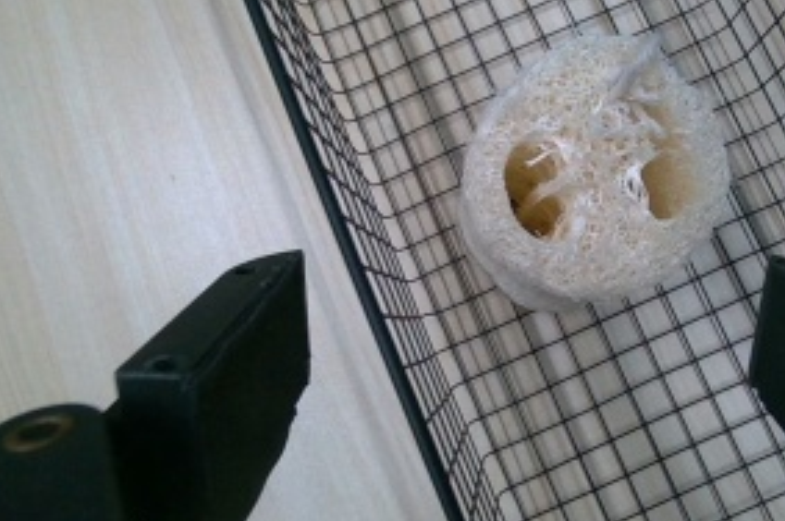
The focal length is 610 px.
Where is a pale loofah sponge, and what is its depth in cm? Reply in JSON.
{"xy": [594, 164], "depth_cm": 14.1}
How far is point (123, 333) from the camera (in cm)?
22.6
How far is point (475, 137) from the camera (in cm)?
14.2
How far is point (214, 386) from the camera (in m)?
0.067
